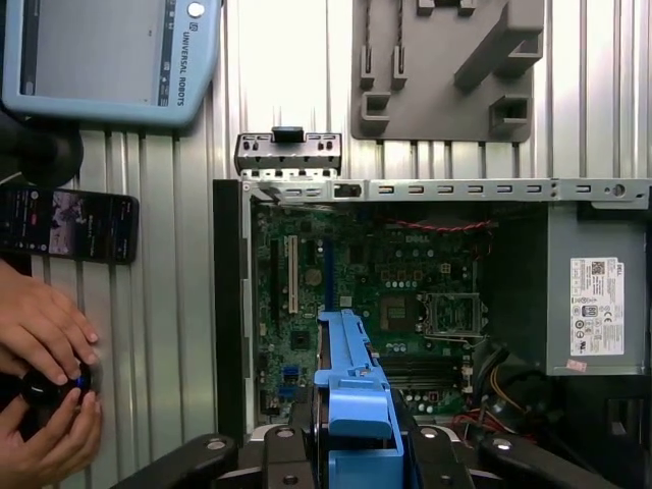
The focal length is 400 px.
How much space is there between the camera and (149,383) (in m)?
0.482

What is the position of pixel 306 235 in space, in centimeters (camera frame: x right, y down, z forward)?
(-2.2, -1.6, 45.4)

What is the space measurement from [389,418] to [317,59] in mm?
445

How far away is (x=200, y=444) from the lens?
0.101 metres

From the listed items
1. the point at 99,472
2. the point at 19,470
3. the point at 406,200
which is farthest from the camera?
the point at 99,472

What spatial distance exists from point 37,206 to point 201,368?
26.8 cm

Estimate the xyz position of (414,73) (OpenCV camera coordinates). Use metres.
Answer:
(0.101, -0.203, 0.460)

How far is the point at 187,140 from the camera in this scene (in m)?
0.471

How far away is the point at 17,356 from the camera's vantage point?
0.436 m

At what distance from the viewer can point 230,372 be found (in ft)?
0.995

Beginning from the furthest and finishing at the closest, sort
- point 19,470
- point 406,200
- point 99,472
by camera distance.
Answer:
point 99,472
point 19,470
point 406,200

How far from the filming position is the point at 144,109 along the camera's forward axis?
43.7 cm

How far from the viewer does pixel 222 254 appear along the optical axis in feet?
0.984

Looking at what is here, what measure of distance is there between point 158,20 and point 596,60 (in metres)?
0.503

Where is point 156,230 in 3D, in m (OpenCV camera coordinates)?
(-0.200, -0.023, 0.474)

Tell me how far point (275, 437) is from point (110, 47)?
1.590ft

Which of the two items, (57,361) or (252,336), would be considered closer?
(252,336)

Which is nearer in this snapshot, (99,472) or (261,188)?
(261,188)

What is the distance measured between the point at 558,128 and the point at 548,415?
334 millimetres

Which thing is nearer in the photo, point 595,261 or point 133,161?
point 595,261

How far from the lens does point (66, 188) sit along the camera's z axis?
470mm

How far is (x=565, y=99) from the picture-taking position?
0.470 m

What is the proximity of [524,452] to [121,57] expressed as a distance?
0.509 m
